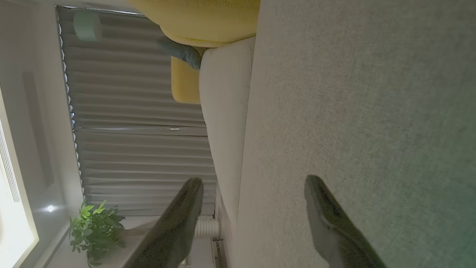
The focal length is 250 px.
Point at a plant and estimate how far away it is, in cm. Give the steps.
Location: (96, 234)
Edges: (79, 209), (111, 250)
Span in the image = sqrt((111 - 79)^2 + (250 - 209)^2) = 52 px
True span: about 69.7 cm
Depth = focal length * true span / span in the image = 250 * 69.7 / 52 = 335.1 cm
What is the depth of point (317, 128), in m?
0.178
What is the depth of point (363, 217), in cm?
14.0
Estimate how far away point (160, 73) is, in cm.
351.0
